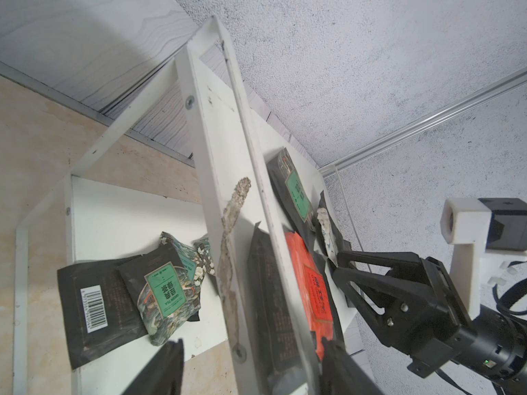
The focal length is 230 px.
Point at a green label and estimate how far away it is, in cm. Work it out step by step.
Pixel: (163, 282)
Edges: (158, 269), (176, 310)
Apparent size = sqrt((176 - 158)^2 + (310 - 269)^2) = 45 px
Actual size ≈ 4.8 cm
Depth = focal length * actual size / apparent size = 230 * 4.8 / 45 = 24.5 cm
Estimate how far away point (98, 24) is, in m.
0.32
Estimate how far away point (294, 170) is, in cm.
21.4
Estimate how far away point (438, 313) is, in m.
0.18
